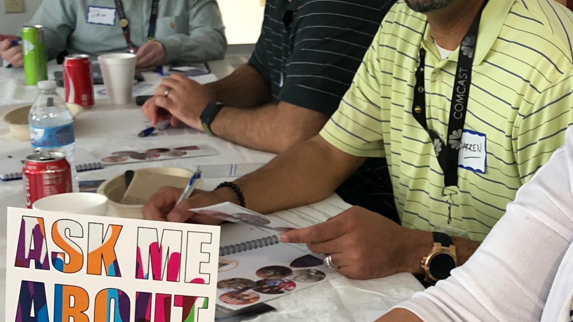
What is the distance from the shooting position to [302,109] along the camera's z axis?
1.98 metres

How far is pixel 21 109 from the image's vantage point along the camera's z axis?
87.4 inches

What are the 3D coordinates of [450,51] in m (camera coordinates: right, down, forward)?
(0.30, -0.20, 1.58)

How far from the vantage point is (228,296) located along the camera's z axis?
3.87ft

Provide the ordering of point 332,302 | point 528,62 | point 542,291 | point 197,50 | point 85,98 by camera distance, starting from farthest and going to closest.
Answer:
point 197,50 > point 85,98 > point 528,62 > point 332,302 > point 542,291

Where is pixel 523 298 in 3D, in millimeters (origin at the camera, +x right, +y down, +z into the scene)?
(269, 157, 960)

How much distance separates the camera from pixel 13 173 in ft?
5.76

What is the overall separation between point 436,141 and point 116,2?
2.19m

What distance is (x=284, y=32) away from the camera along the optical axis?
2399 mm

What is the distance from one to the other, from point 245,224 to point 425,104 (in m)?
0.42

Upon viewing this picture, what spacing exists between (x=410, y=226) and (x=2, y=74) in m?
1.76

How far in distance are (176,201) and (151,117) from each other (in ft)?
2.57

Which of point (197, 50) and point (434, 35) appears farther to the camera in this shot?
point (197, 50)

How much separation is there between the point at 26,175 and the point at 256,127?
0.60 m

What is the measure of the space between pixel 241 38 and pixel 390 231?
14.4 ft

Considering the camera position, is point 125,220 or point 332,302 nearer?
point 125,220

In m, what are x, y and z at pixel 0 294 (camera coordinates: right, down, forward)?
(-0.37, 0.18, 1.21)

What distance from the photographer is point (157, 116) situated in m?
2.20

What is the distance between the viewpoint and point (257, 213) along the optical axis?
1.50 meters

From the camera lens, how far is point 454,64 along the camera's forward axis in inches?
60.0

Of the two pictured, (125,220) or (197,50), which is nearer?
(125,220)

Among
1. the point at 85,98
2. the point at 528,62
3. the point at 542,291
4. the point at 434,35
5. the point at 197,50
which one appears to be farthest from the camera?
the point at 197,50

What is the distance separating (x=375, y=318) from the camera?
1.11 meters
